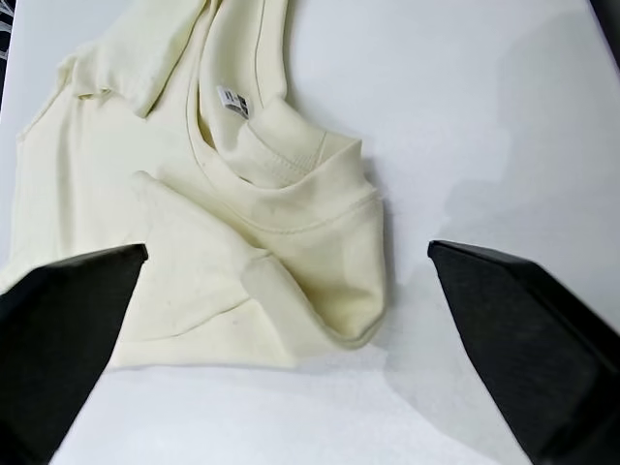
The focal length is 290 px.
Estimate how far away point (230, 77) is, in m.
0.169
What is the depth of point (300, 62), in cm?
16.6
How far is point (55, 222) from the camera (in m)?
0.272
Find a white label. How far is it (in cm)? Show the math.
Pixel: (231, 99)
Edge pixels: (218, 92), (248, 110)
Apparent span = √((248 - 218)² + (110 - 92)²) = 35 px
Real span ≈ 2.0 cm
Depth = focal length × real span / apparent span = 290 × 2.0 / 35 = 16.6 cm
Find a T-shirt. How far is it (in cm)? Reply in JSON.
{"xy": [167, 142], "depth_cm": 20.5}
